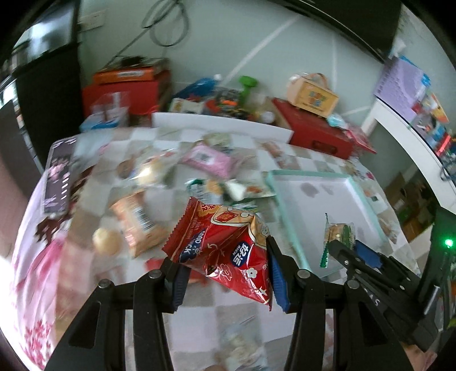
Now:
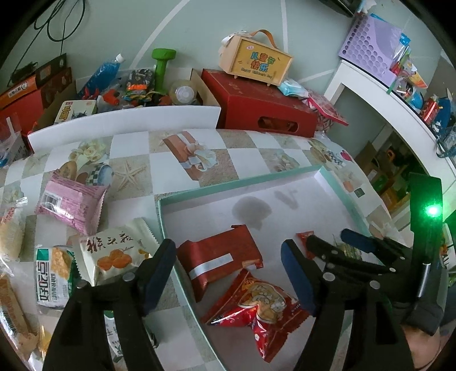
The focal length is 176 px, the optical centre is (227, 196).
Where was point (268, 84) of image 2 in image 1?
[319, 116]
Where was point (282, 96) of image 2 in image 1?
[329, 126]
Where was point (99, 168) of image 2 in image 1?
[228, 149]
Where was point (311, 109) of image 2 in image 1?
[348, 138]
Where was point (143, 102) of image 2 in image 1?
[236, 115]
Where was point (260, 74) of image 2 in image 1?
[315, 108]
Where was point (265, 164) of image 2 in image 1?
[316, 169]
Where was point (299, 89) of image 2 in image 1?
[341, 122]
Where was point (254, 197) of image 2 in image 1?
[310, 183]
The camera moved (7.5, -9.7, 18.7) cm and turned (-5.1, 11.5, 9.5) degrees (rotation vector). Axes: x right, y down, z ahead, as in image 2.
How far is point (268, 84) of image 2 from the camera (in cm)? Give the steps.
Same point in image 1: (319, 116)
Lens distortion: too large to triangulate
Depth by eye ≈ 50.4 cm
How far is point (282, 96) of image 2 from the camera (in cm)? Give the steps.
Same point in image 1: (329, 126)
Lens distortion: too large to triangulate
Depth by eye ≈ 48.1 cm
